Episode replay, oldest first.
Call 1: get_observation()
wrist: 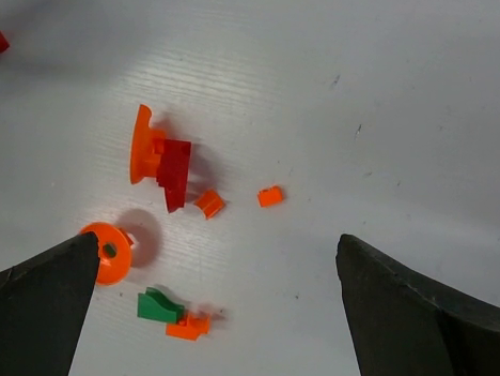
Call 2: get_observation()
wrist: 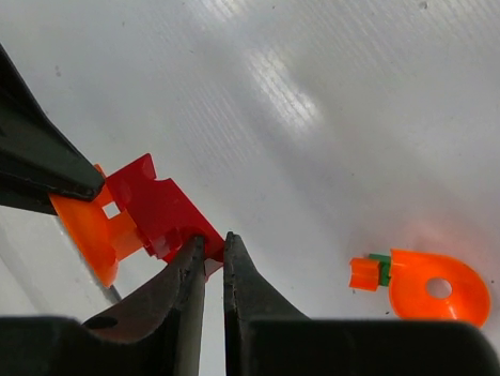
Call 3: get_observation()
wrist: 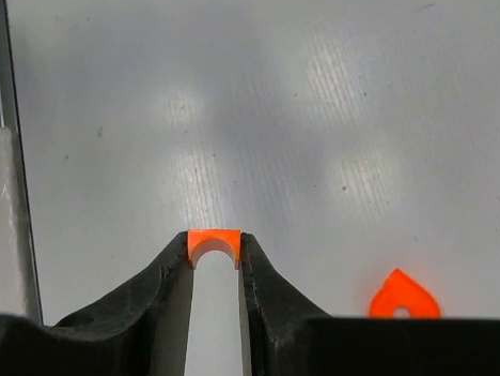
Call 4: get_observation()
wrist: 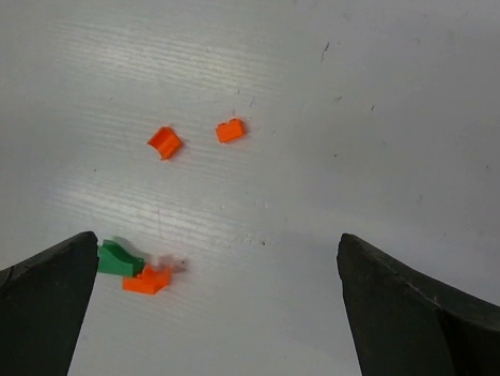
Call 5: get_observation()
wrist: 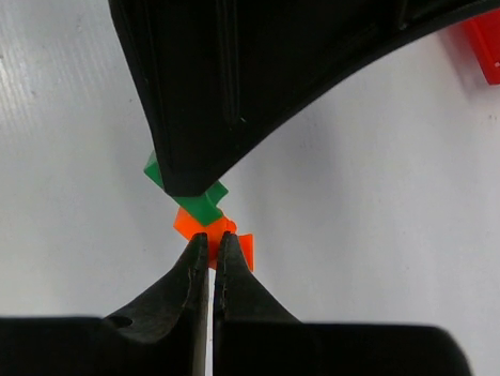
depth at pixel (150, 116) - 11.5cm
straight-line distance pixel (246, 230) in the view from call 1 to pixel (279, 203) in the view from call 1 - 3.2cm
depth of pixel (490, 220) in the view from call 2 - 22.6cm
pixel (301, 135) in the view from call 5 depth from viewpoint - 33.1cm
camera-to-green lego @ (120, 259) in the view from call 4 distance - 28.1cm
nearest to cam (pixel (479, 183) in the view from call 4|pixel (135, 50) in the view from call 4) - pixel (479, 183) in the view from call 4
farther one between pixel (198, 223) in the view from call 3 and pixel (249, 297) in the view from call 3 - pixel (198, 223) in the view from call 3
